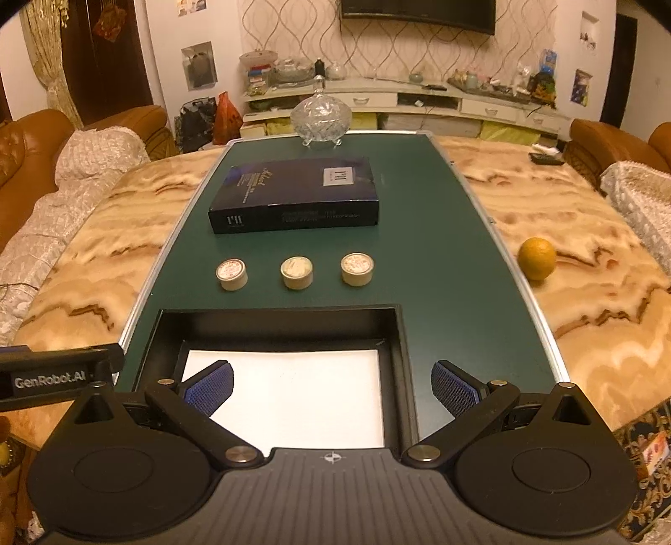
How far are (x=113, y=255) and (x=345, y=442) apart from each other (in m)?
0.547

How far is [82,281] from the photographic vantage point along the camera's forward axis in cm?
46.7

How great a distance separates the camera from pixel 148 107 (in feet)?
4.120

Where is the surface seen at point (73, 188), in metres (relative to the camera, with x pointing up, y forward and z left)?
(0.455, 1.001, 1.179)

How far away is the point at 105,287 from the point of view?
1.475 feet

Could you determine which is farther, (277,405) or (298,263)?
(298,263)

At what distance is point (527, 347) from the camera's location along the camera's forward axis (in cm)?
32.9

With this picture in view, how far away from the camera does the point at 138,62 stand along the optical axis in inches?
61.51

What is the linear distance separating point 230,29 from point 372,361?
2.311 m

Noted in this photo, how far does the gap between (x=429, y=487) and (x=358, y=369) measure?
11.29 inches

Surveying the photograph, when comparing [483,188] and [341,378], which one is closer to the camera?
[341,378]

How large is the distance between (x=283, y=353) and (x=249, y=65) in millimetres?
2108

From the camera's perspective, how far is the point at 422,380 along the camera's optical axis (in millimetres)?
317

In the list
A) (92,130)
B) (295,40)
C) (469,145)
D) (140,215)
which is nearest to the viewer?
(140,215)

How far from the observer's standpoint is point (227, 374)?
0.119 metres

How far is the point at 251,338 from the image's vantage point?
34.8cm

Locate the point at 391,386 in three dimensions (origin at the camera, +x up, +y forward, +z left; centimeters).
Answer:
(-10.2, 31.1, -6.1)

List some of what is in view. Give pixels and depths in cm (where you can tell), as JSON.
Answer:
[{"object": "green mat", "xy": [440, 260], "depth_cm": 43.6}, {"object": "lidded glass bowl", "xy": [321, 115]}, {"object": "black open tray", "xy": [277, 325], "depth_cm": 33.1}, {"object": "dark book", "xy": [296, 200], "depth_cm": 46.8}, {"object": "orange", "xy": [537, 258], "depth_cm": 38.2}]
